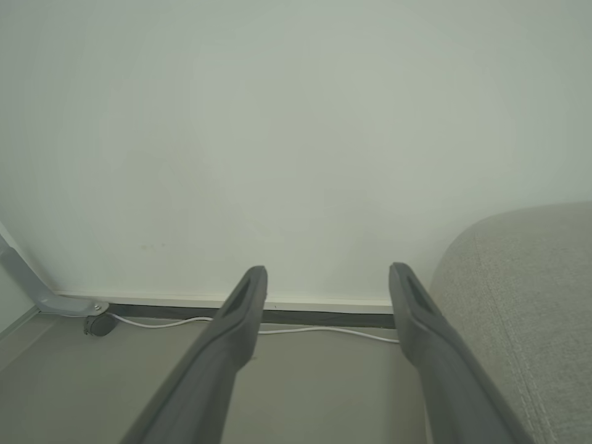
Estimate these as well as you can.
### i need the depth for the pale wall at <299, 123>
18.7 in

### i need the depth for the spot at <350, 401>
20.1 in

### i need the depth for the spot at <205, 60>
18.3 in

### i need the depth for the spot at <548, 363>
6.1 in

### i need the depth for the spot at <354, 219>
21.0 in

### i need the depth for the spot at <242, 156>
20.8 in

